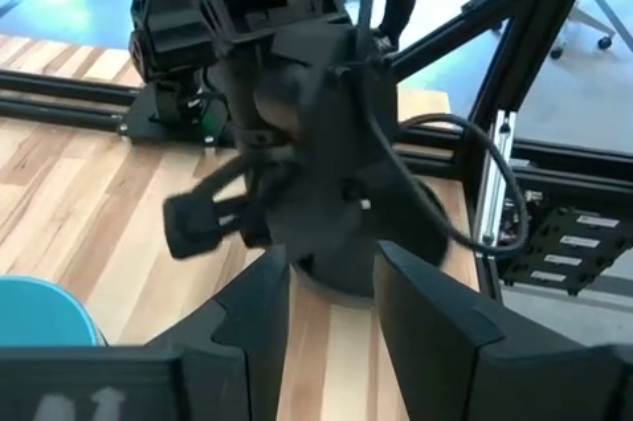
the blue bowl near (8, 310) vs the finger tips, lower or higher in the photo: lower
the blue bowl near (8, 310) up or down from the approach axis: down
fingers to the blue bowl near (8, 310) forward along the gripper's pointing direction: 0.128 m
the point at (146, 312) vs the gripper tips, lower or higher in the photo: lower
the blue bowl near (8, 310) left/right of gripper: left
